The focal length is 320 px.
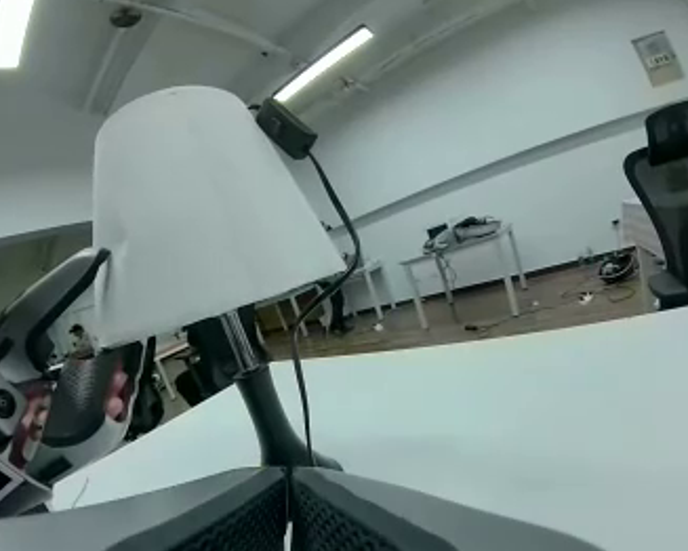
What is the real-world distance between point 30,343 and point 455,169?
425.5 cm

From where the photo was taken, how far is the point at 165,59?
2596 mm

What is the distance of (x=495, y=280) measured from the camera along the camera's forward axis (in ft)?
12.76

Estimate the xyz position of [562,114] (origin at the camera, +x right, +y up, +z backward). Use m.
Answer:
(2.434, 1.794, -3.124)

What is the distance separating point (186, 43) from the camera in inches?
99.77

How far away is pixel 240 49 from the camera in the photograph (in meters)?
2.99

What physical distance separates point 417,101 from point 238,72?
2176 mm

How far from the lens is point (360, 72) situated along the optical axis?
371.1 cm

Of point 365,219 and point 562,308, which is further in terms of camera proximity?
point 365,219

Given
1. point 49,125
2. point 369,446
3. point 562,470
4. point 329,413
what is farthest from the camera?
point 49,125

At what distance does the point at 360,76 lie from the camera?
12.299ft

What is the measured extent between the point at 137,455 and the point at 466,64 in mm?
4502

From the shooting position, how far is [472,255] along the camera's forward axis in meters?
3.95

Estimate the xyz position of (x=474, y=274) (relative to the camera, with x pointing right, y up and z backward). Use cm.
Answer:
(165.1, 3.2, -400.1)

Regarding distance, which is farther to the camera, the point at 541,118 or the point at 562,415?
the point at 541,118

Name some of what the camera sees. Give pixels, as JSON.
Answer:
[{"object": "lamp", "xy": [203, 217]}]

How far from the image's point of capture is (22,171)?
200.8cm

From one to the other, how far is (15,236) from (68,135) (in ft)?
3.82
